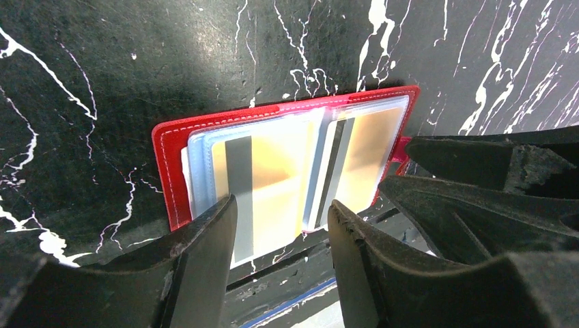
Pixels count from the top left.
Should the end effector go left or right so it's aligned with the red cover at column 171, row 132? -> left
